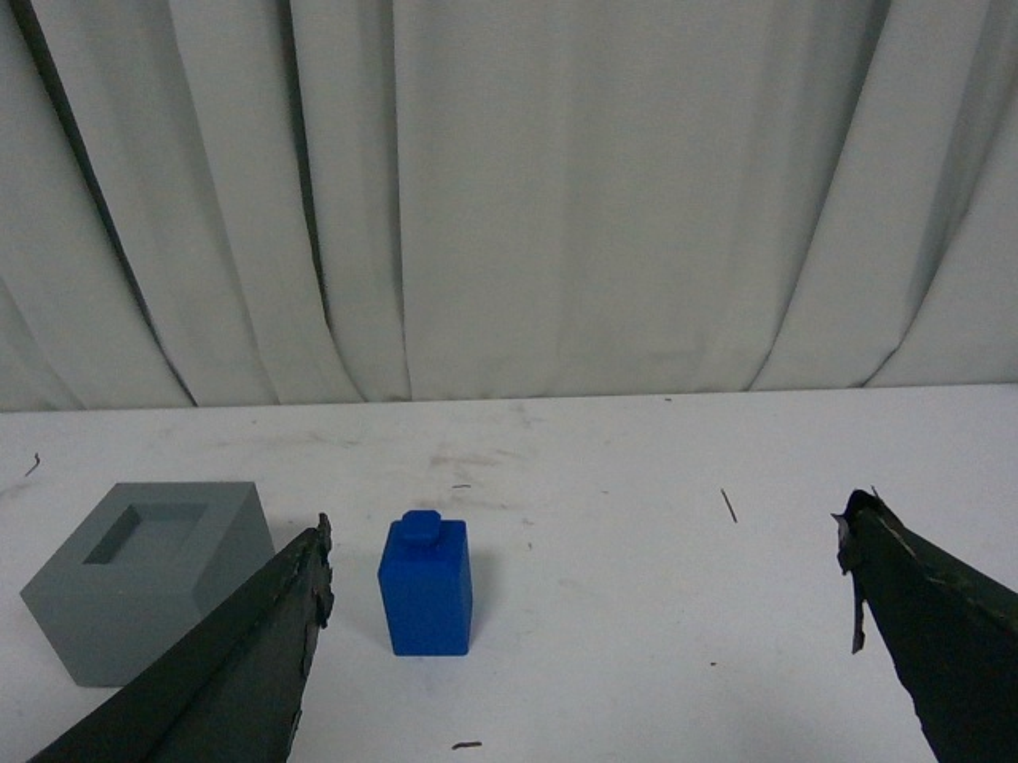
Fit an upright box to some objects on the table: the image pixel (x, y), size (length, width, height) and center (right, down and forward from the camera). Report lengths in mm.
- blue carton: [425, 585]; [49, 34, 89]; [-46, 121, 365] mm

